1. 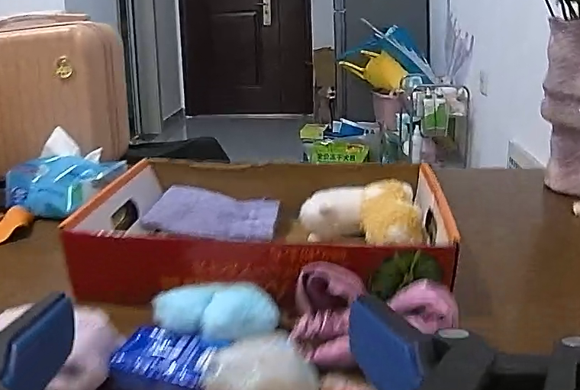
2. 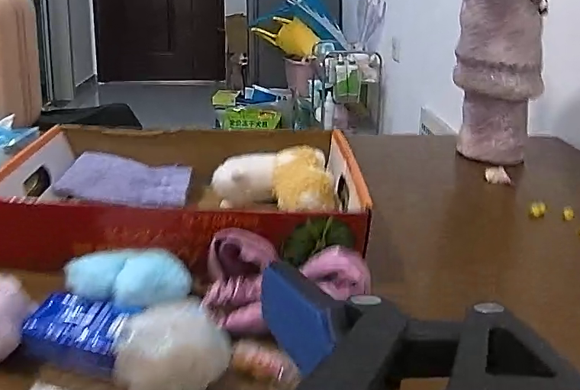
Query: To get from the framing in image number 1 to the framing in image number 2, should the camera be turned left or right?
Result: right
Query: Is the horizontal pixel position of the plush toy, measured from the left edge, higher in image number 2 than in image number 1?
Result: no
